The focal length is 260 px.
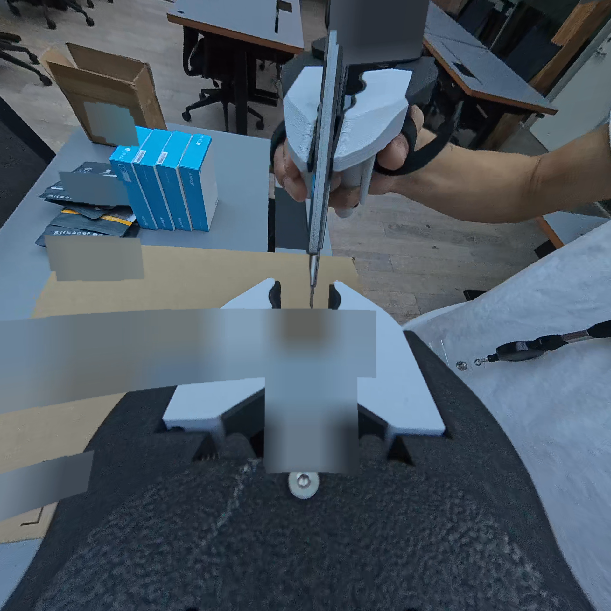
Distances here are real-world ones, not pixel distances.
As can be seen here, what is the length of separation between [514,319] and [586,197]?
18.4cm

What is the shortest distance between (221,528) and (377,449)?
3.4cm

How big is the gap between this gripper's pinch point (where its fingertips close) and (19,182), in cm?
94.8

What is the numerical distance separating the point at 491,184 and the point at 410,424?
36.5 centimetres

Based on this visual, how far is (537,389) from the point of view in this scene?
0.702 ft

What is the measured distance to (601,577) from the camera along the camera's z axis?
0.533 ft

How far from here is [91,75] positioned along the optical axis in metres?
0.608

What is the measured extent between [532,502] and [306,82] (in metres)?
0.195

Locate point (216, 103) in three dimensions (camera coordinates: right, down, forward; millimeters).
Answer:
(-849, -1931, 2455)

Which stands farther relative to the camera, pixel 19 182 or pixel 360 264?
pixel 360 264

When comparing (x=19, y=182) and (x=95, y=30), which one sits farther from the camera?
(x=95, y=30)

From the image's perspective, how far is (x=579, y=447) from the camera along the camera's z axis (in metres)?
0.182

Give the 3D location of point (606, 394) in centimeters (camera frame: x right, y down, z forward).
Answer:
(20.9, 6.2, 17.8)

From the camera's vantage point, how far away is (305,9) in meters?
4.711

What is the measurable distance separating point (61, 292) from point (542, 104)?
2.922 metres

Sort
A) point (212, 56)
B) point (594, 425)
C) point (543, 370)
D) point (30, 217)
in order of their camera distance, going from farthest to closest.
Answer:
point (212, 56) > point (30, 217) > point (543, 370) > point (594, 425)

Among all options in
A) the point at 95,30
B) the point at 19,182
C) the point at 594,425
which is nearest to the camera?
the point at 594,425

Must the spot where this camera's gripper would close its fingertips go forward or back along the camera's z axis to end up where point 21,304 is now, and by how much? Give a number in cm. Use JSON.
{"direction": "forward", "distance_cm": 34.9}

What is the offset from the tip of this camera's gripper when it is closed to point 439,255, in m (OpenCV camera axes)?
(1.035, -0.375, 1.830)

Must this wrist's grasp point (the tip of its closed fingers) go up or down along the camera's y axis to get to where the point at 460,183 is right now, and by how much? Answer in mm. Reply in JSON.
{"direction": "up", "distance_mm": 136}

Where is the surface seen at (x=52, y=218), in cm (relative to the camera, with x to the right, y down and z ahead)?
(-59.3, -20.5, 60.1)

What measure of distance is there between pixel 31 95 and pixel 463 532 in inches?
132.00

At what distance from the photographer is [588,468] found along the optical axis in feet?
0.575

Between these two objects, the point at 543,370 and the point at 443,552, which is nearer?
the point at 443,552

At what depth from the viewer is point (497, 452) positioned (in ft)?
0.190

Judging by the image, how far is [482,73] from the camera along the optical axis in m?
1.982

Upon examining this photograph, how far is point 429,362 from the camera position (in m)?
0.081
